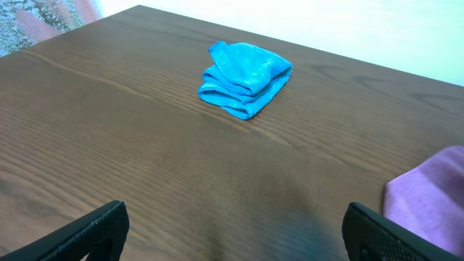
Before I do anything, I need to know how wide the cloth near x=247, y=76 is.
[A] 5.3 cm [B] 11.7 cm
B
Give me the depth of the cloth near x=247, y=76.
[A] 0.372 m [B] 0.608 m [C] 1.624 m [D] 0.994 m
A
